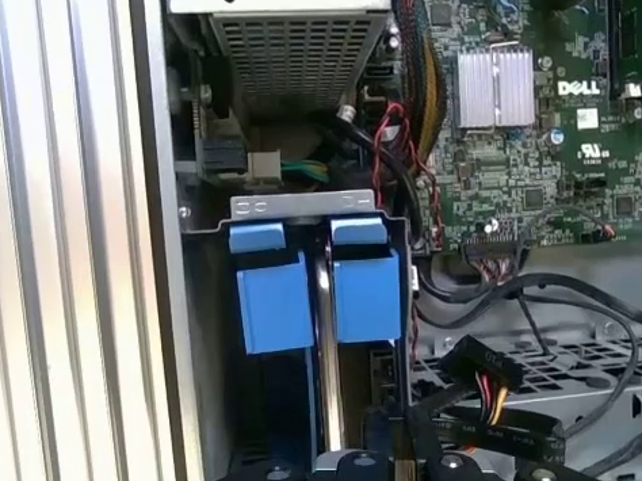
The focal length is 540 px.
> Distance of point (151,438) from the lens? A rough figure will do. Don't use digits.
thirty-three centimetres
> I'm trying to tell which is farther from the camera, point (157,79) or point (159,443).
point (159,443)
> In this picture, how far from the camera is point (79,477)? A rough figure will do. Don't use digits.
thirty-two centimetres
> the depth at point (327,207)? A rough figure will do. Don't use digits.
seventeen centimetres
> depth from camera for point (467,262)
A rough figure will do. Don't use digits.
thirty centimetres
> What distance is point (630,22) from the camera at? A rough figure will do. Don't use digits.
twenty-nine centimetres
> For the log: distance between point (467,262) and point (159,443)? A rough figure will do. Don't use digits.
twenty-two centimetres
